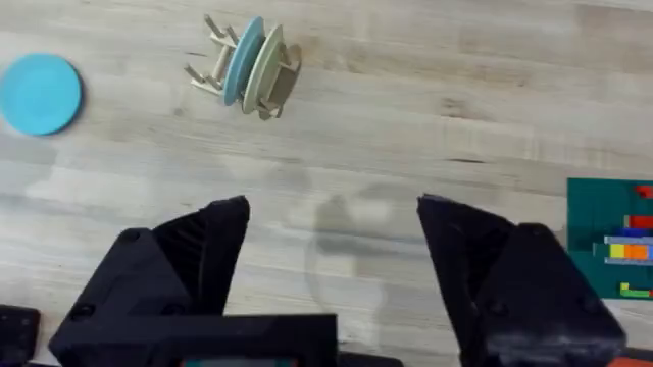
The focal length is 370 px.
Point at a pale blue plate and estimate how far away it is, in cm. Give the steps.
Location: (39, 83)
Opposite edges: (40, 54), (40, 134)
Apparent size = 134 - 54 = 80 px
Real size ≈ 11.4 cm
Distance = focal length · real size / apparent size = 370 · 11.4 / 80 = 52.7 cm
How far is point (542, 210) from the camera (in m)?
0.507
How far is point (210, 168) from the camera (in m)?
0.517
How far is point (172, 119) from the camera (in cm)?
52.1
